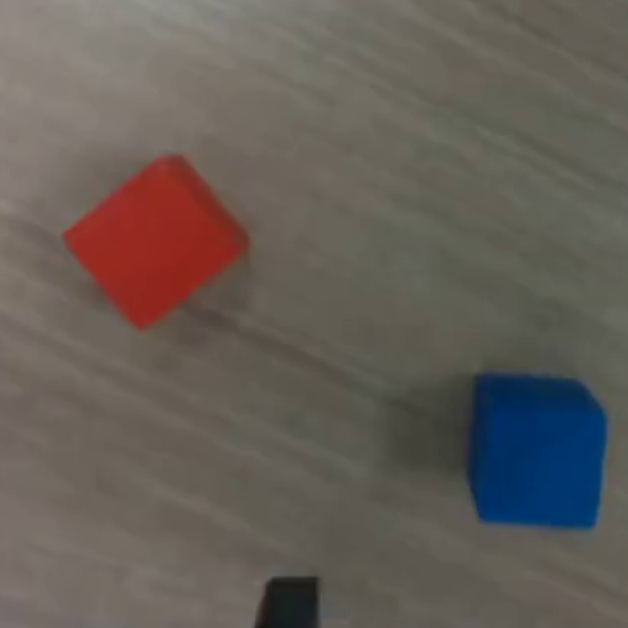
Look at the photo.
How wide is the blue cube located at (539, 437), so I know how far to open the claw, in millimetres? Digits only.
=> 29
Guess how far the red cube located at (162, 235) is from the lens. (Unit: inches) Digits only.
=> 8.0
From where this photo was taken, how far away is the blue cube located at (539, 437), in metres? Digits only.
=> 0.212
